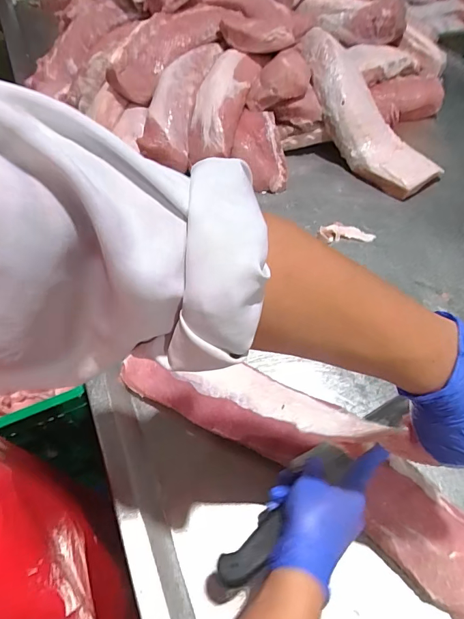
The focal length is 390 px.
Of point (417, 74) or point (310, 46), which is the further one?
point (417, 74)

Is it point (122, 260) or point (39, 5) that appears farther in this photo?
point (39, 5)

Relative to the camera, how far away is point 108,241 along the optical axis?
174mm

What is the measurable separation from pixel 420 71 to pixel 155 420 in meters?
1.192

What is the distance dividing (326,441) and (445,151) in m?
0.888

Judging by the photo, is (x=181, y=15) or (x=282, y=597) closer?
(x=282, y=597)

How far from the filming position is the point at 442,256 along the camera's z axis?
2.378ft

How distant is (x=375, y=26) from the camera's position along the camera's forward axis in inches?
41.40

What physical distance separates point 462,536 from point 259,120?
2.621ft

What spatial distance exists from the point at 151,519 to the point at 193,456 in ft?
0.277

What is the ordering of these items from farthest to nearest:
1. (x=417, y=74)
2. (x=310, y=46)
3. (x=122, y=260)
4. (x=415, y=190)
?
(x=417, y=74) > (x=310, y=46) > (x=415, y=190) > (x=122, y=260)

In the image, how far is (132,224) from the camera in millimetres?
182

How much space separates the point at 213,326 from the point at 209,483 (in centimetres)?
35.5

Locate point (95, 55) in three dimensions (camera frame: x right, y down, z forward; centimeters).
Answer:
(-32.1, -59.9, 90.2)

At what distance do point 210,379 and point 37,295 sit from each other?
1.132ft

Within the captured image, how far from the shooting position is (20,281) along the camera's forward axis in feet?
0.560

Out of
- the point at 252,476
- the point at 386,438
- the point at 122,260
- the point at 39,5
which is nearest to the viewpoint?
the point at 122,260

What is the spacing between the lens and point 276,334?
0.227m

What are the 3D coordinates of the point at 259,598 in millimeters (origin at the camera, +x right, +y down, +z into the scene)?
(22, 228, 309)

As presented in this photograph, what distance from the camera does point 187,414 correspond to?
1.643 ft

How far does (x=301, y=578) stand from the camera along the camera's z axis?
1.013ft

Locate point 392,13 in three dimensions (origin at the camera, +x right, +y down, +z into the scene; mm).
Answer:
(439, -807, 1042)

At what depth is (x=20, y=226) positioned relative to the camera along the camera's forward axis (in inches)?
6.38
